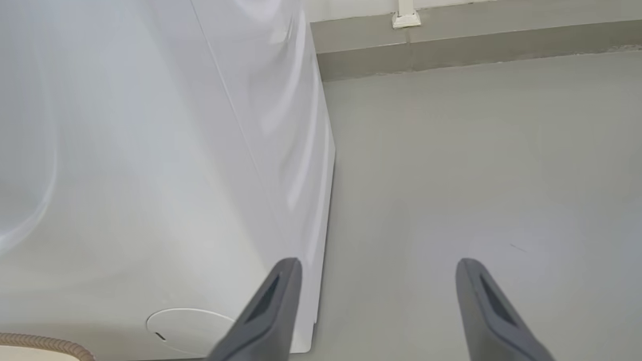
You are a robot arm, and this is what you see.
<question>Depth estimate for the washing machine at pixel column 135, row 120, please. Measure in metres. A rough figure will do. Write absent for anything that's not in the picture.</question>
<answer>0.24 m.</answer>
